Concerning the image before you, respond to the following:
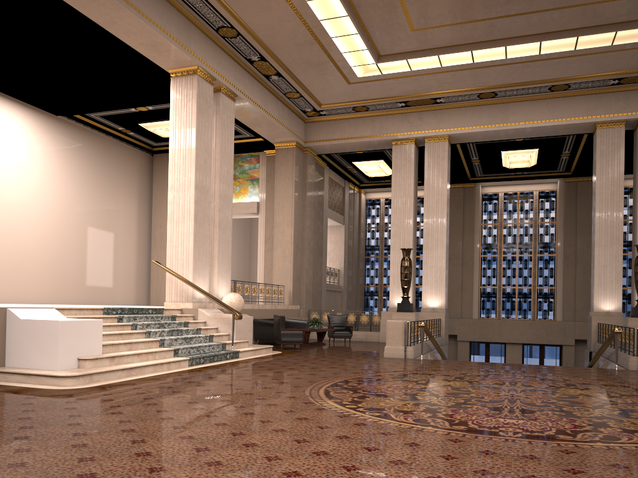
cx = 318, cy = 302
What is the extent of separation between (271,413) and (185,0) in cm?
948

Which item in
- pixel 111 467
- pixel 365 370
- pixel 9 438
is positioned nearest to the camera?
pixel 111 467

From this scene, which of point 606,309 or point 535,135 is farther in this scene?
point 535,135

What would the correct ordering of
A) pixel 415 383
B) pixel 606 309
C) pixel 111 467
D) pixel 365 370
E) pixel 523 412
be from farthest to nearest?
pixel 606 309 → pixel 365 370 → pixel 415 383 → pixel 523 412 → pixel 111 467

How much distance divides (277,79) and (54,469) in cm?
1349

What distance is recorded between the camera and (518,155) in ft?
61.0

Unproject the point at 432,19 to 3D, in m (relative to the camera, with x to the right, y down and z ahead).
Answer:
(2.50, -6.22, 12.07)

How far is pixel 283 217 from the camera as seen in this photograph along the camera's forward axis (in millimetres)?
17724

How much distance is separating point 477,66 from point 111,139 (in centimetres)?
1141

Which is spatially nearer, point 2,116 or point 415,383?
point 415,383

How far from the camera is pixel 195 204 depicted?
12.2 m

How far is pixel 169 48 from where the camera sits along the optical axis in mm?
11377

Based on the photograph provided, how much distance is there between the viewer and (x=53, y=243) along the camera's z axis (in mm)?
15631

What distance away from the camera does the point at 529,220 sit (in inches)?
896

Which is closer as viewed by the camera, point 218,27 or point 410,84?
point 218,27

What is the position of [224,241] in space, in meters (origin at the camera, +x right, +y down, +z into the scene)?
(-2.32, -1.48, 13.49)

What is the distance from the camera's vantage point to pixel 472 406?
613 centimetres

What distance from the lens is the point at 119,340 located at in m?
8.98

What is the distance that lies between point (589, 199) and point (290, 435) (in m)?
20.7

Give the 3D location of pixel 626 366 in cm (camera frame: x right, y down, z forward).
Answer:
(589, 124, 1051)

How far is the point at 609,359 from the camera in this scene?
12497mm

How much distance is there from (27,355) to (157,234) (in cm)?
1250

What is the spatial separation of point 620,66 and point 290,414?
44.5ft
